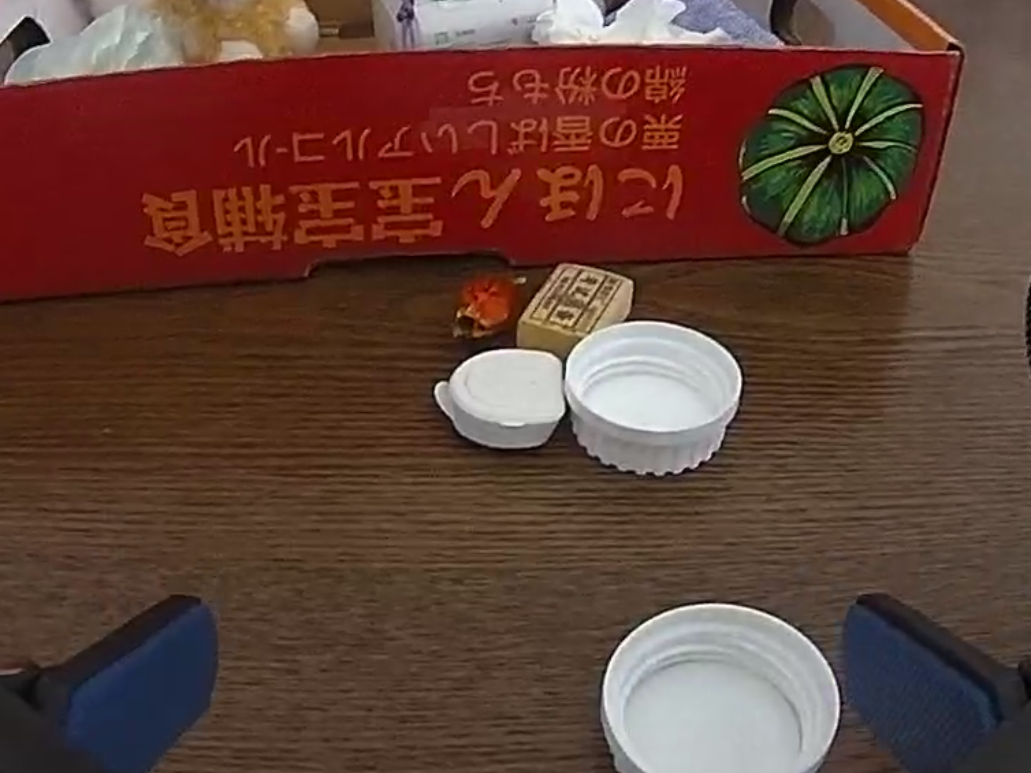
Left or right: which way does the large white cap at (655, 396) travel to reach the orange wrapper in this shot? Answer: Left
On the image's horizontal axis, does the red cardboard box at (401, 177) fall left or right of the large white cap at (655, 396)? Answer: Left
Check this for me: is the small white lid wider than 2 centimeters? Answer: Yes
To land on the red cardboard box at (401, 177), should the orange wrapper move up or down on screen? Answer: Up
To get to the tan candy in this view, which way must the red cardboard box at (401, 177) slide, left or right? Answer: Right
